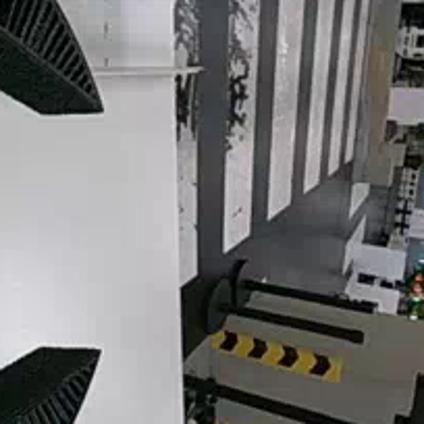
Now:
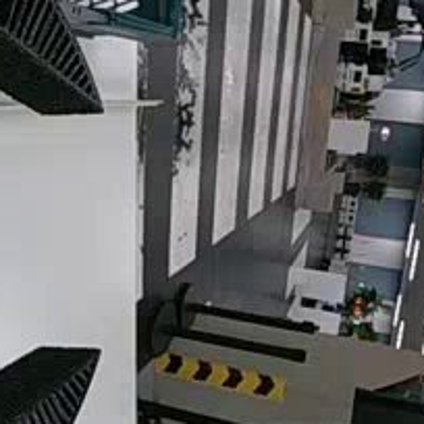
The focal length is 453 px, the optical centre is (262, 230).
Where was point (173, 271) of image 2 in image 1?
[228, 247]
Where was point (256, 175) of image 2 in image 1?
[312, 149]
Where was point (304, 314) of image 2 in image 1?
[362, 291]
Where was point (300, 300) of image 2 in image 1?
[357, 276]
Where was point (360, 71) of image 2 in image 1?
[423, 35]
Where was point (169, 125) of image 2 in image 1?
[221, 99]
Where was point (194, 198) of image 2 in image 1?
[248, 174]
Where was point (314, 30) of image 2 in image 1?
out of view
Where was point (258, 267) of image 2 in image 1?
[315, 243]
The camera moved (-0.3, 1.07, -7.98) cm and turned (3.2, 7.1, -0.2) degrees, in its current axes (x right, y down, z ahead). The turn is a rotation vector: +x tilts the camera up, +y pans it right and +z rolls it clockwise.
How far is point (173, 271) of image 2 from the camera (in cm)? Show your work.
Match in image 1: (228, 247)
Lens distortion: small
Corrected for the turn = (228, 247) rotated by (-3.2, -7.1, 0.2) degrees = (170, 273)
Parallax in x = 170 - 173 = -3 px, too small to triangulate
Depth ≈ 281.9 cm
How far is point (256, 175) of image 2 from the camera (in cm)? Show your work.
Match in image 1: (312, 149)
Lens distortion: small
Corrected for the turn = (312, 149) rotated by (-3.2, -7.1, 0.2) degrees = (256, 175)
Parallax in x = 256 - 256 = 0 px, too small to triangulate
Depth ≈ 439.6 cm
